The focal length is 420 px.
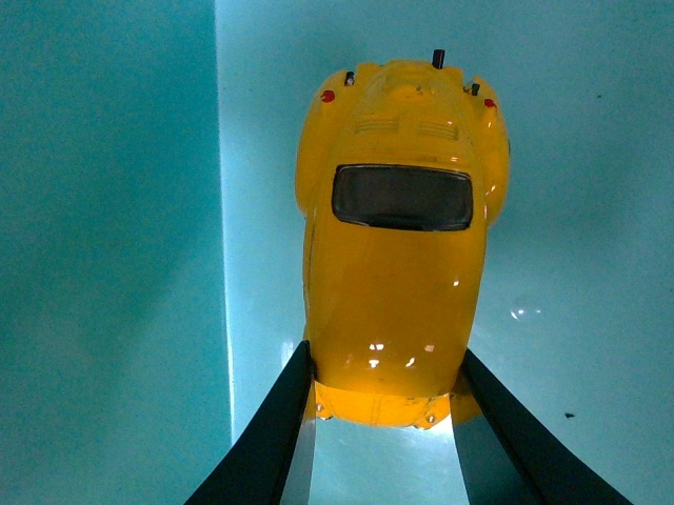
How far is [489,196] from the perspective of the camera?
0.09 meters

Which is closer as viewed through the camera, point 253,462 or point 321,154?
point 253,462

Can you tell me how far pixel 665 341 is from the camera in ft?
0.44

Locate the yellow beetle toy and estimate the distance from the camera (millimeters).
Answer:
(395, 264), 79 millimeters

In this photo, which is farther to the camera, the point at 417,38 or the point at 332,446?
the point at 332,446

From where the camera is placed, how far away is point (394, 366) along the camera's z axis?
84mm

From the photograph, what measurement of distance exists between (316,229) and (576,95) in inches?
3.85

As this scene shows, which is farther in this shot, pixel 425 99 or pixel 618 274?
pixel 618 274

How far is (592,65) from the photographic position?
12.4cm

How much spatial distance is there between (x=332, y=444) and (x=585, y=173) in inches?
5.28

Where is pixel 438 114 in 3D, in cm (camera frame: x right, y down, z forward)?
(2.0, -2.8, 8.2)

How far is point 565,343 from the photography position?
0.465 ft

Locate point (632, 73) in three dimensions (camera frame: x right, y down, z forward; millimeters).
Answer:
(87, -54, 122)

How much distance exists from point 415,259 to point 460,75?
0.04 metres

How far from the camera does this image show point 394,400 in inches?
3.48

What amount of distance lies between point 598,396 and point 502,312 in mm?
44

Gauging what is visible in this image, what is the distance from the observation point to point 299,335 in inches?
6.41

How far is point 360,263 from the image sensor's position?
80mm
